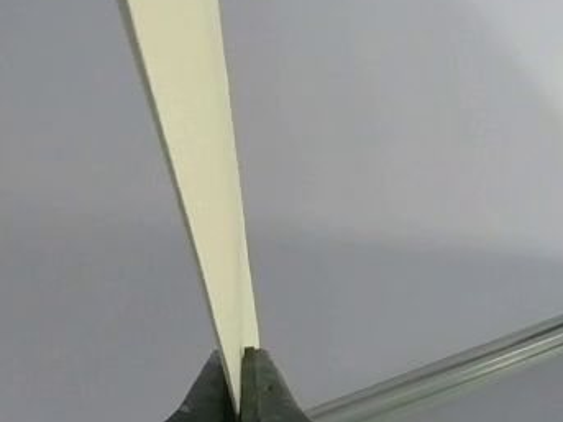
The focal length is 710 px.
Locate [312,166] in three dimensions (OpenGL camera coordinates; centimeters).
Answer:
(2.7, 3.9, -64.8)

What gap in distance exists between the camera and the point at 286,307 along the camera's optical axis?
71.5 centimetres

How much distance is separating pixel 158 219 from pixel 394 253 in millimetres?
245

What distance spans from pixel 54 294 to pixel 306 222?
24.1cm

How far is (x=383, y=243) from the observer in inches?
28.12

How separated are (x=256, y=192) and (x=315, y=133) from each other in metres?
0.07

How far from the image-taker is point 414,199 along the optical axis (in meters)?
0.70

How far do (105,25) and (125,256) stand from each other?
0.668ft

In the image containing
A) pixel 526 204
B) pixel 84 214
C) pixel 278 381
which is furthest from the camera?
pixel 526 204

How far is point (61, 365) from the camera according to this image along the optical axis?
667 millimetres

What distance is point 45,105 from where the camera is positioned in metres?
0.55

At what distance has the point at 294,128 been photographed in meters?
0.62

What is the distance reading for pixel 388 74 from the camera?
0.63 meters

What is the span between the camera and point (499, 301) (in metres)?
0.80

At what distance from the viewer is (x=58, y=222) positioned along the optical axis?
60.0 centimetres

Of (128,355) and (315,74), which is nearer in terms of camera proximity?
(315,74)

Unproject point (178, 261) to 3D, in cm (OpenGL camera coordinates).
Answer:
(-9.6, -4.8, -65.4)

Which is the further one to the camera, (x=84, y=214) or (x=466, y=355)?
(x=466, y=355)

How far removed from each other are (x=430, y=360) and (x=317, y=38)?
1.338ft

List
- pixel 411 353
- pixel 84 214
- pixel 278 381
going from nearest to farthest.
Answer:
pixel 278 381 → pixel 84 214 → pixel 411 353

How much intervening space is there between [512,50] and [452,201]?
15.0cm

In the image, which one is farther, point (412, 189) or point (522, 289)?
point (522, 289)

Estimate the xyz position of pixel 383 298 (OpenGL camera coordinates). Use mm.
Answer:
(106, -92, -747)
